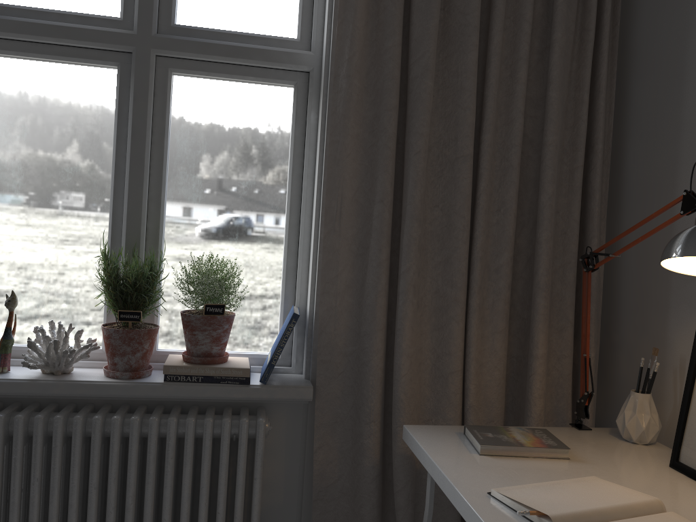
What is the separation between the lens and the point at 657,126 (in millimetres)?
1668

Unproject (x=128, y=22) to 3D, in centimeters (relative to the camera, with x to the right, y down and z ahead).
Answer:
(-64, -69, 177)

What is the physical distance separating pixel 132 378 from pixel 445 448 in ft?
2.84

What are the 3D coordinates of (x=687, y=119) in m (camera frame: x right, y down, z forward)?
(0.88, -0.36, 1.55)

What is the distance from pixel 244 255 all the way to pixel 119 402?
0.55m

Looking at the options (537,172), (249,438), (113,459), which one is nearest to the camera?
(113,459)

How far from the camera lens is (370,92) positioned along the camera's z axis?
1702 millimetres

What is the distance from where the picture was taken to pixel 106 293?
1636mm

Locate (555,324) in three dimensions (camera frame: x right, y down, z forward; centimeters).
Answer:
(61, 19, 177)

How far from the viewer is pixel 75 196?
5.85 feet

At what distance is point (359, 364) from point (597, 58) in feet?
3.75

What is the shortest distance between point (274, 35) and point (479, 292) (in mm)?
999

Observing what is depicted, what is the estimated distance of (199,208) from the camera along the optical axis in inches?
72.5

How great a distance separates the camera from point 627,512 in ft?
3.42

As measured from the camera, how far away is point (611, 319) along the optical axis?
1.82 metres

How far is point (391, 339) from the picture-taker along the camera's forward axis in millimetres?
1751

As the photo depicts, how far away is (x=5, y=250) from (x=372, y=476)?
1242 millimetres

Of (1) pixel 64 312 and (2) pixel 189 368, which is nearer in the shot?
(2) pixel 189 368

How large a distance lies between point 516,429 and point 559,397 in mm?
336

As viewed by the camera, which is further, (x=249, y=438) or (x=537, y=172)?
(x=537, y=172)

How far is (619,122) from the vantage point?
6.05ft

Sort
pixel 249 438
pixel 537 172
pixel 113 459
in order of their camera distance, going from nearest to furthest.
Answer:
pixel 113 459
pixel 249 438
pixel 537 172

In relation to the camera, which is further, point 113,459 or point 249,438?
point 249,438
